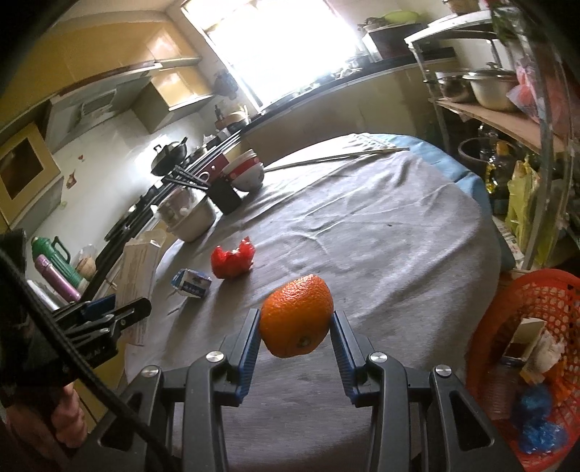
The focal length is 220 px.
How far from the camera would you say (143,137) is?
1.292 meters

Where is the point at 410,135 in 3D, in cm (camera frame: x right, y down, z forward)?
(81.5, -83.9, 123.6)

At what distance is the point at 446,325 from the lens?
14.9cm

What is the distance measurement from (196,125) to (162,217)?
1821mm

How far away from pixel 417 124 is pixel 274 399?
5.481 ft

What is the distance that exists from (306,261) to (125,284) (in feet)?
0.757

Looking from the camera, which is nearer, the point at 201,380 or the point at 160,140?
the point at 201,380

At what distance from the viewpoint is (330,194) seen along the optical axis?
0.406m

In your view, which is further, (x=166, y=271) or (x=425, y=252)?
(x=166, y=271)

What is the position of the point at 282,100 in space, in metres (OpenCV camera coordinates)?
(-0.083, -1.197, 1.416)

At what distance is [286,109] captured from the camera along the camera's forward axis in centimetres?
134.5

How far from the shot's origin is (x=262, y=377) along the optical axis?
0.700 feet

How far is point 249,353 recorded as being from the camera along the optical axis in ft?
0.269

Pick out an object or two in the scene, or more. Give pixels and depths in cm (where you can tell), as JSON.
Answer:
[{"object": "orange basket", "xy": [508, 309]}, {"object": "orange peel", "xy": [295, 320], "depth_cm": 10.7}]

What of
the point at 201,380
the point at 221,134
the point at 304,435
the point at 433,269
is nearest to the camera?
the point at 201,380

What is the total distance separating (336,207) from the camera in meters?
0.363

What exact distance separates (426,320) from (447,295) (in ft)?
0.101

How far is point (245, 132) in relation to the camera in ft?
4.984
